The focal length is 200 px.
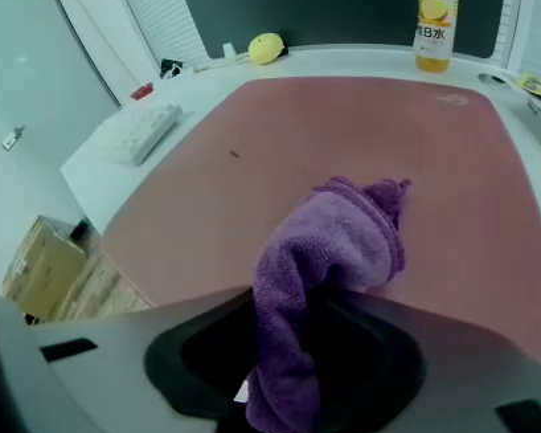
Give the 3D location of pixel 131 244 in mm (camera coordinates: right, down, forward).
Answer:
(-150, 33, 198)

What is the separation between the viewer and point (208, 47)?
1.662 ft

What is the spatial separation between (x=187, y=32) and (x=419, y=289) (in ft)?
2.85

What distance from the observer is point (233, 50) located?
18.98 inches

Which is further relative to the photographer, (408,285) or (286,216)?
(286,216)

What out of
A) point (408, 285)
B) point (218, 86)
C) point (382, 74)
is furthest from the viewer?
point (218, 86)

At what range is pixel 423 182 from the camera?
139 millimetres

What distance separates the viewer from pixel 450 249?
0.11 metres

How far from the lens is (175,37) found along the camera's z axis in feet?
1.76

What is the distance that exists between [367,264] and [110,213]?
0.31 meters

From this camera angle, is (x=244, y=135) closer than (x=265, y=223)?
No

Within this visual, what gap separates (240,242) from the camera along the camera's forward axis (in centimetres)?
16.2

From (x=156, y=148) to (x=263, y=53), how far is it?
32.2 cm

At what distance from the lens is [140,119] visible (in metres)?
0.33

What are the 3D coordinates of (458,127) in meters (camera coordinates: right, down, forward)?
(0.208, -0.094, 0.153)

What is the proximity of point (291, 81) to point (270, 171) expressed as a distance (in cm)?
22.6

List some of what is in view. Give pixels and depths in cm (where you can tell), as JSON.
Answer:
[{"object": "orange drink bottle", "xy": [434, 12]}, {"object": "yellow ball", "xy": [265, 49], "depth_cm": 36.7}, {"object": "purple cloth", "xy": [328, 254], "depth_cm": 9.7}]

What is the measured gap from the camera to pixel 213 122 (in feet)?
0.95
